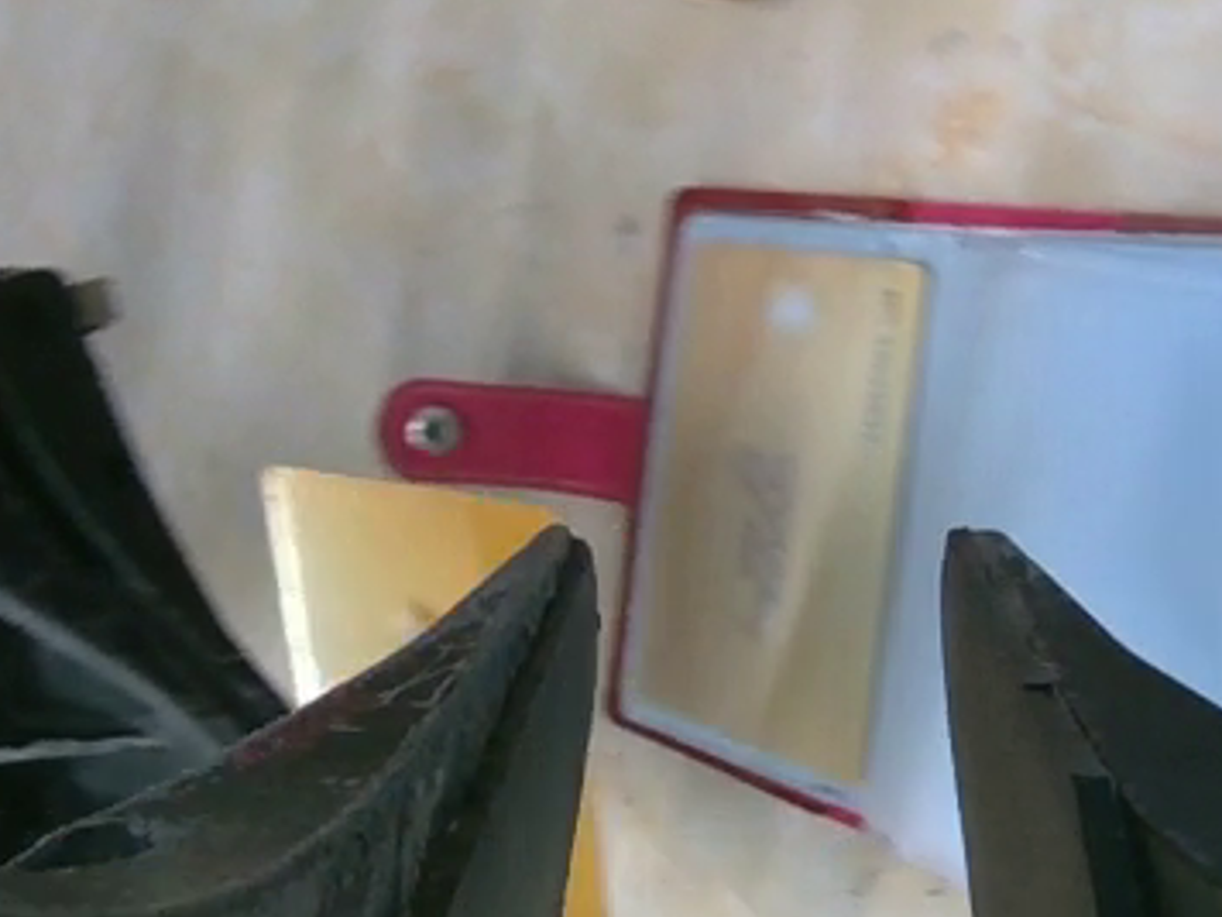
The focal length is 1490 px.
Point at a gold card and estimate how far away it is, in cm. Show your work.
Position in the image: (798, 324)
Edge pixels: (743, 745), (804, 250)
Size in the image = sqrt((804 - 743)^2 + (745 - 250)^2) = 499 px
Real size ≈ 8.6 cm
Depth = focal length * real size / size in the image = 1490 * 8.6 / 499 = 25.7 cm
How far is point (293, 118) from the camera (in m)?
0.400
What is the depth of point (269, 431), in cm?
39.8
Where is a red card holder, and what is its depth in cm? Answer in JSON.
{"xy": [475, 434], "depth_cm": 29.3}
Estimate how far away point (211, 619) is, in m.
0.252
